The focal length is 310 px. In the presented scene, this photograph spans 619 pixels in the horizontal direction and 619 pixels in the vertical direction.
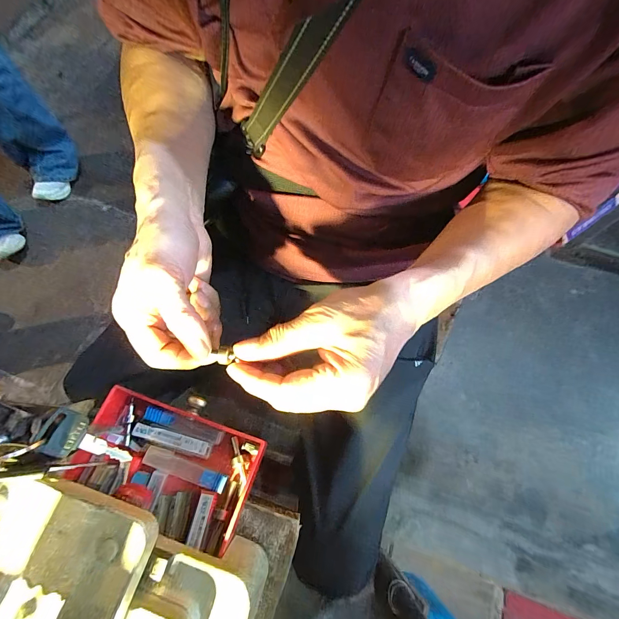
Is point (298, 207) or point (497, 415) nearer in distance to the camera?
point (298, 207)

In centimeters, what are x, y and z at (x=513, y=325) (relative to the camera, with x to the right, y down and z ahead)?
(64.3, 4.9, 98.8)

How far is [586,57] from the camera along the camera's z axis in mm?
170

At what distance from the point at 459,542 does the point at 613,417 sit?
57.2 centimetres

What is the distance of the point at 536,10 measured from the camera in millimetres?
162

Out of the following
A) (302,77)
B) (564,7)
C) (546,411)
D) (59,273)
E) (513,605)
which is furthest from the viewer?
(59,273)

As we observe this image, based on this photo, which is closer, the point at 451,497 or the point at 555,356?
the point at 451,497

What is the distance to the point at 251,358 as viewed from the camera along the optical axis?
0.217 metres

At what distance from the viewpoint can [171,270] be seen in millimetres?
213

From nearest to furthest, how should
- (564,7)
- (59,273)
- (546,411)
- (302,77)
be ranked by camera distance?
(564,7) < (302,77) < (546,411) < (59,273)

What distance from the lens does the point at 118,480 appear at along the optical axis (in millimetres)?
247

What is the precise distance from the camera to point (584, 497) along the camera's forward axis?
2.644 feet

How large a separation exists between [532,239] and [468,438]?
74.9 centimetres

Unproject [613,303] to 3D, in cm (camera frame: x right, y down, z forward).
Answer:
(100.8, -2.0, 103.8)

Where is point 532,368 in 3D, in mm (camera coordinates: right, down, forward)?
(652, 174, 916)

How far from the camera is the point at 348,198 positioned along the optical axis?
287mm

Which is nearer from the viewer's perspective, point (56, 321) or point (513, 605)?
point (513, 605)

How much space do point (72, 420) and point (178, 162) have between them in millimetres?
216

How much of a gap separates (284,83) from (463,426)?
2.991 ft

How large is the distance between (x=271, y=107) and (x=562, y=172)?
0.243 metres

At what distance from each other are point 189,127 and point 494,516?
3.400 feet

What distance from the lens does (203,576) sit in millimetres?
203

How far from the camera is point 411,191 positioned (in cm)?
29.1
